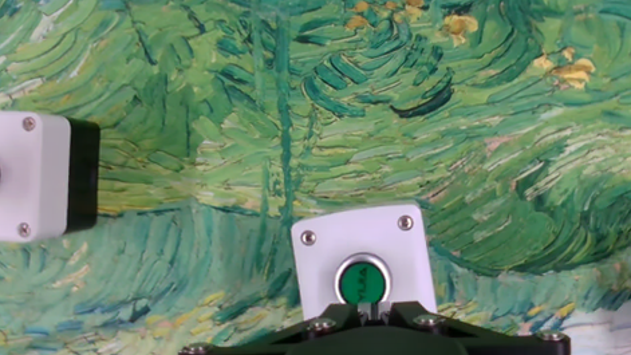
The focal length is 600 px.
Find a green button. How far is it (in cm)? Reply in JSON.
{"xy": [363, 279], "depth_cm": 30.8}
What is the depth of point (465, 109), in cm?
39.2
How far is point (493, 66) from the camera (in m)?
0.392
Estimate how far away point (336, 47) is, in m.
0.397
